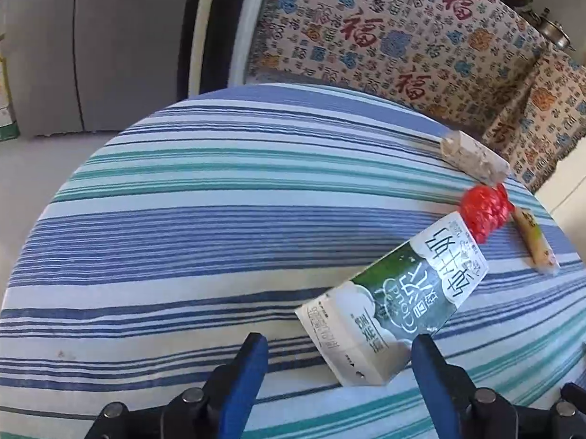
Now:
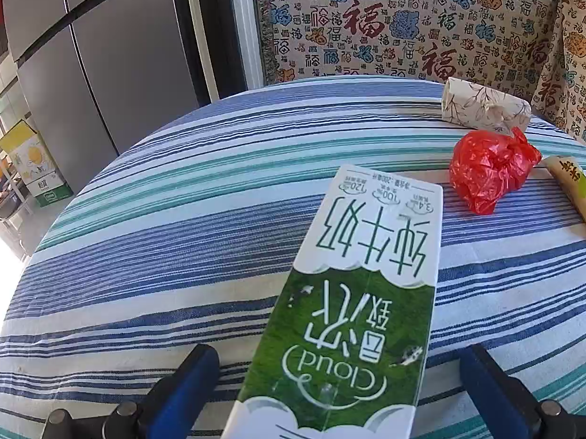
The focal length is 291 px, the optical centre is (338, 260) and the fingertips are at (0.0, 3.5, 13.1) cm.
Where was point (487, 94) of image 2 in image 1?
[484, 152]
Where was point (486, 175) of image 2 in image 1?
[488, 219]
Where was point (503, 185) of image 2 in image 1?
[494, 226]
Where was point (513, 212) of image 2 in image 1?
[492, 243]
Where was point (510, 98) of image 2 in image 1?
[498, 158]
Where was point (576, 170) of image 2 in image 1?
[532, 220]
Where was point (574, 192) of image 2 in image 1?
[528, 235]
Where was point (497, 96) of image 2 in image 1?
[490, 155]
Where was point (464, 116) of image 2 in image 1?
[463, 163]
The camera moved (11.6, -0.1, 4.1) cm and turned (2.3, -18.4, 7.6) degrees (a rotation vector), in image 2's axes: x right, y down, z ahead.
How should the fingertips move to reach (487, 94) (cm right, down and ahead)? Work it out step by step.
In image 1: (484, 152)
Lens distortion: large, but it mostly cancels out here
Without the rotation = (484, 152) rotated by (-2.3, 18.4, -7.6) degrees = (604, 111)
Parallax in x = 604 - 487 = 117 px
Pixels from centre = 604 - 338 = 266 px
Depth = (focal length × move right - pixels from centre × move ahead) / parallax = (291 × 11.6 - 266 × 4.1) / 117 = (3375.6 - 1090.6) / 117 = 2285 / 117 = 19.5 cm
Right of the camera ≈ 12.6 cm
Down from the camera ≈ -14.1 cm
From the fingertips = (right, down, depth) - fingertips = (12.6, -14.1, 19.5) - (0.0, 3.5, 13.1) = (12.6, -17.6, 6.4) cm
Would the fingertips close on that exact spot? no
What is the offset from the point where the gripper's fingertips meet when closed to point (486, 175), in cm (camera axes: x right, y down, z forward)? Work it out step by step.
In image 1: (488, 219)
Lens distortion: large, but it mostly cancels out here
Without the rotation = (488, 219) rotated by (-2.3, 18.4, -7.6) degrees = (625, 190)
Parallax in x = 625 - 486 = 139 px
Pixels from centre = 625 - 338 = 287 px
Depth = (focal length × move right - pixels from centre × move ahead) / parallax = (291 × 11.6 - 287 × 4.1) / 139 = (3375.6 - 1176.7) / 139 = 2198.9 / 139 = 15.8 cm
Right of the camera ≈ 9.1 cm
Down from the camera ≈ -5.2 cm
From the fingertips = (right, down, depth) - fingertips = (9.1, -5.2, 15.8) - (0.0, 3.5, 13.1) = (9.1, -8.7, 2.7) cm
Would the fingertips close on that exact spot? no
